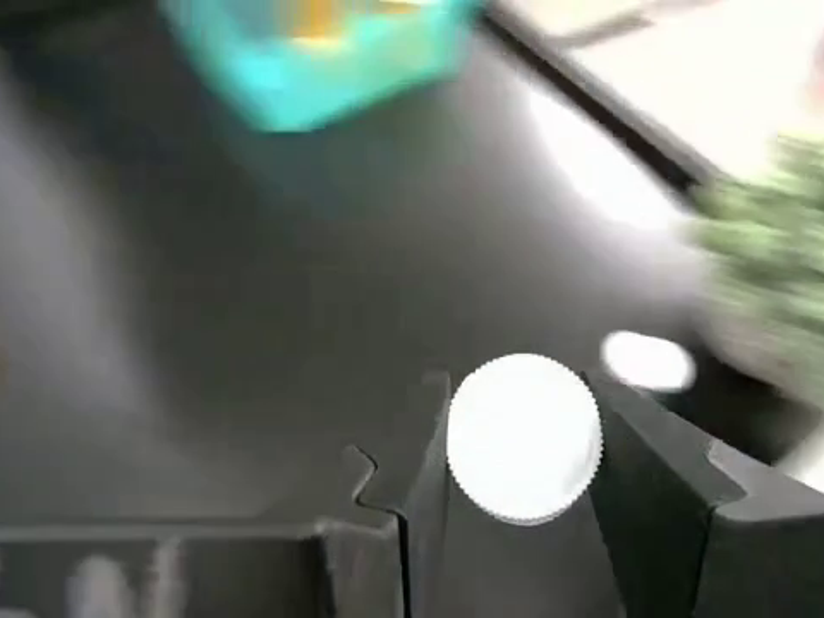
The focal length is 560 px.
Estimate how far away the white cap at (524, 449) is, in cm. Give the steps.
Physical span ≈ 2.7 cm
Opposite edges: (524, 354), (524, 524)
Span in the image = 524 - 354 = 170 px
Depth = focal length * physical span / span in the image = 560 * 2.7 / 170 = 8.9 cm
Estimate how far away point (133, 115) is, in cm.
41.2
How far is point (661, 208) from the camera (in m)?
0.413
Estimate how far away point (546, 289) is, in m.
0.361
